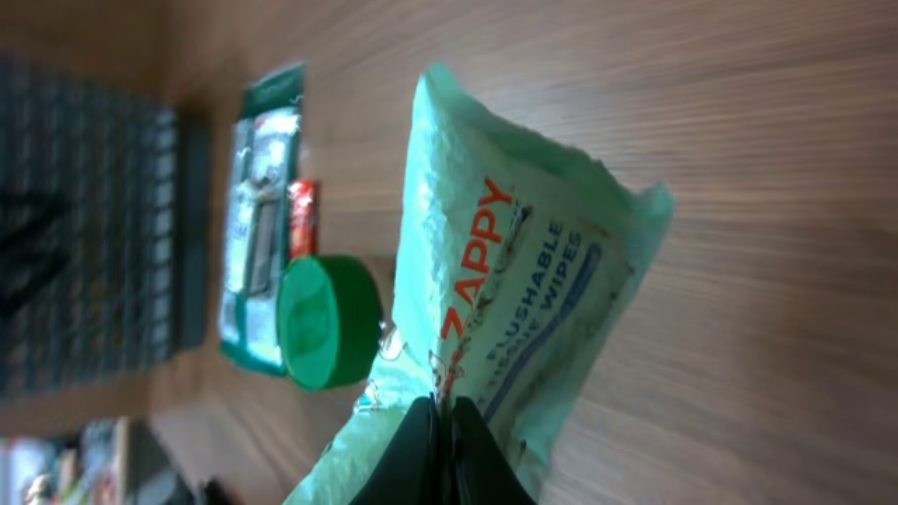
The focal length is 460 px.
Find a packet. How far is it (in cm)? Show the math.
Position in the image: (267, 128)
Opposite edges: (249, 368), (269, 77)
Span in pixels = sqrt((269 - 249)**2 + (368 - 77)**2) = 292 px
True span ~ 29.4 cm
Depth = focal length * true span / span in pixels = 460 * 29.4 / 292 = 46.3 cm
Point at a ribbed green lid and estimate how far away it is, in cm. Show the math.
Position in the image: (329, 302)
Opposite edges: (329, 257), (329, 387)
Span in pixels = 387 - 257 = 130 px
True span ~ 5.9 cm
Depth = focal length * true span / span in pixels = 460 * 5.9 / 130 = 20.9 cm
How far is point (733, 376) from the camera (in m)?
0.160
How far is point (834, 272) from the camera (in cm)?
14.1
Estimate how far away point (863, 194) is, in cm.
13.6
